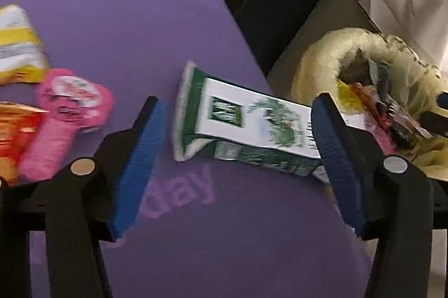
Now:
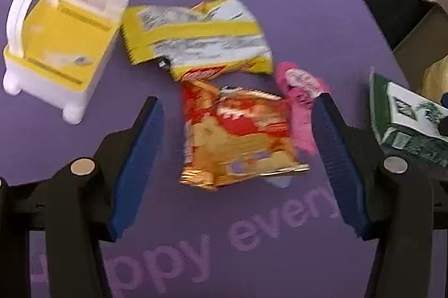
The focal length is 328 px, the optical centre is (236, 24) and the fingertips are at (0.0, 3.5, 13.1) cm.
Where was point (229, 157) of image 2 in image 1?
out of view
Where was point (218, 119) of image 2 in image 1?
out of view
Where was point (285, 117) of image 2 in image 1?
[16, 134]
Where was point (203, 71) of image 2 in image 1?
out of view
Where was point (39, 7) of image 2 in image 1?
out of view
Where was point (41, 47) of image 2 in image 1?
out of view
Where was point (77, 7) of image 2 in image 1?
out of view
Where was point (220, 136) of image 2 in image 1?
out of view
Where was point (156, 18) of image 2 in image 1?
out of view
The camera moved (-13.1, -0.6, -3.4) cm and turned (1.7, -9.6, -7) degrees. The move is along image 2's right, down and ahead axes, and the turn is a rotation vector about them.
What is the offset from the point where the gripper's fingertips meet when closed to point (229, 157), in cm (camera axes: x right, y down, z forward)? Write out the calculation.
Same point in image 1: out of view, so can't triangulate
Depth by eye ≈ 16.0 cm
Right of the camera ≈ -0.4 cm
Down from the camera ≈ 6.9 cm
Offset = (right, down, depth) − fingertips = (-0.4, 6.9, 16.0) − (0.0, 3.5, 13.1) = (-0.4, 3.4, 2.9) cm
Between the fingers? no
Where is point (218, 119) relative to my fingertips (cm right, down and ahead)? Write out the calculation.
Same point in image 1: out of view, so can't triangulate
Depth by eye ≈ 18.0 cm
Right of the camera ≈ -1.0 cm
Down from the camera ≈ 5.4 cm
Offset = (right, down, depth) − fingertips = (-1.0, 5.4, 18.0) − (0.0, 3.5, 13.1) = (-1.0, 1.9, 4.9) cm
Between the fingers? no
